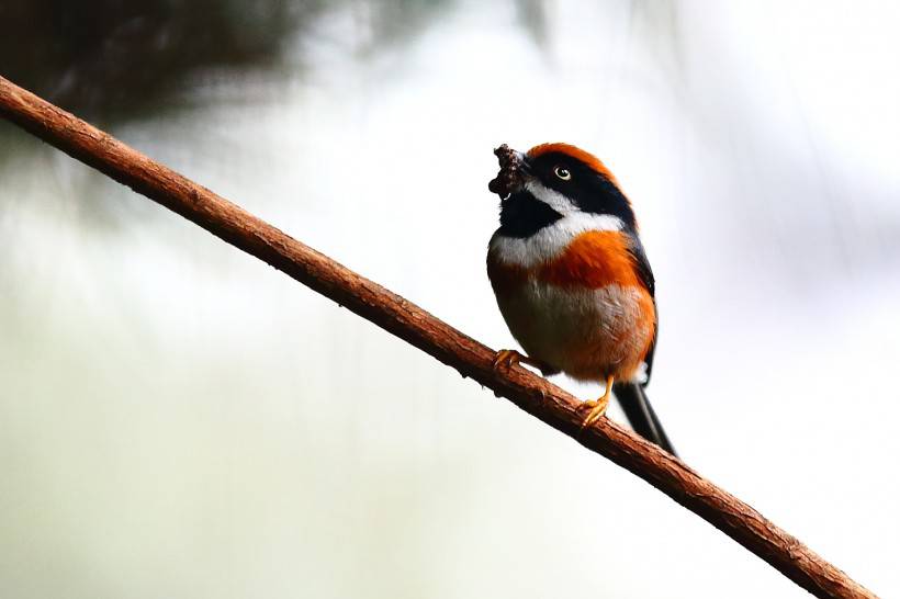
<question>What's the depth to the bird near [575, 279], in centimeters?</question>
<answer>33.7cm</answer>
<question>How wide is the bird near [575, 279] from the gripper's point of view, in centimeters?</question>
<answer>3.8cm</answer>
